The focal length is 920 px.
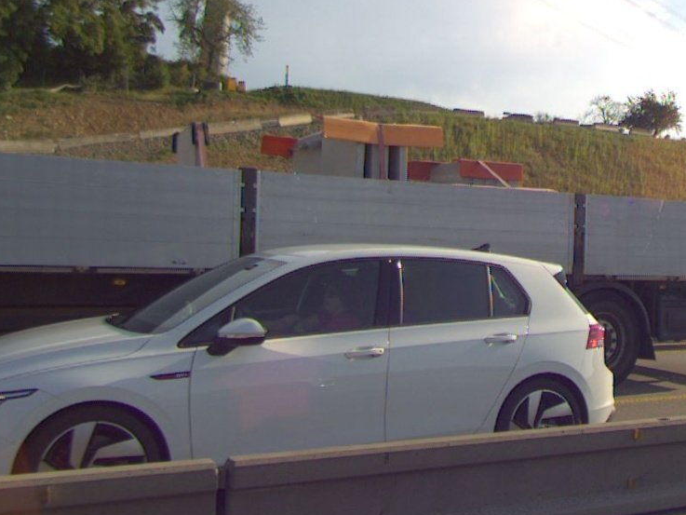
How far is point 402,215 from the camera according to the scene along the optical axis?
8.47 m

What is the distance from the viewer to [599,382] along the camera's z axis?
6.03m

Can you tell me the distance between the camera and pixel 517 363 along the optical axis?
5649 millimetres

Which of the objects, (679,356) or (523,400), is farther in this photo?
(679,356)

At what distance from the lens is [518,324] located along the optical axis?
5.75 metres

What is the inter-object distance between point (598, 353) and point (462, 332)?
1021mm

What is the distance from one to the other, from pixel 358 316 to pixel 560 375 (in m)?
1.35

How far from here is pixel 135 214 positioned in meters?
7.75

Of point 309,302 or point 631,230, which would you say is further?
point 631,230

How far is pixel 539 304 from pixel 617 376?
73 cm

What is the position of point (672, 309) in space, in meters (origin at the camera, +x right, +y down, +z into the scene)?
(3.67, 0.56, 9.79)

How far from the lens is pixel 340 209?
27.1 ft

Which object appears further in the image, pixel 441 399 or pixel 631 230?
pixel 631 230

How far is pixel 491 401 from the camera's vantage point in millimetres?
5605

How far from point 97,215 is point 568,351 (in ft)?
12.6

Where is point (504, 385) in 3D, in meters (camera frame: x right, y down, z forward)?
(1.01, 0.77, 5.65)

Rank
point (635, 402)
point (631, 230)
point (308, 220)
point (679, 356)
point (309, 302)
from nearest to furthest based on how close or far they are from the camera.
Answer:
point (309, 302), point (635, 402), point (308, 220), point (631, 230), point (679, 356)

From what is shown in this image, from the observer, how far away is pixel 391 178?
27.7ft

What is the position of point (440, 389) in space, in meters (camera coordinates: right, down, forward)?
(0.59, 0.76, 5.49)

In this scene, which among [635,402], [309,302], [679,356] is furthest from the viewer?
[679,356]

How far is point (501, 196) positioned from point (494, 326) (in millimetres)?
3346

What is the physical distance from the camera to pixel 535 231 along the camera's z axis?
8.95 m

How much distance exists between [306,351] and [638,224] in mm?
5404
